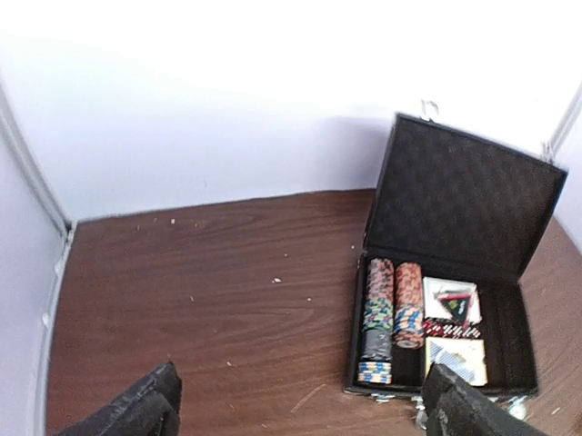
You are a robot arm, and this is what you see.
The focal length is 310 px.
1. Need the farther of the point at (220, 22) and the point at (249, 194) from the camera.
The point at (249, 194), I'd say.
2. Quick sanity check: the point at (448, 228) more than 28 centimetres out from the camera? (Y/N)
Y.
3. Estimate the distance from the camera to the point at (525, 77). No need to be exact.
47 centimetres or so.
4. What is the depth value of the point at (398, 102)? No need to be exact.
Around 48 centimetres.
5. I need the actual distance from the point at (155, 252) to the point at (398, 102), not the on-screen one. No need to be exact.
~48 centimetres
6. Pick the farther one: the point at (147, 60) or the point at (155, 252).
The point at (155, 252) is deeper.
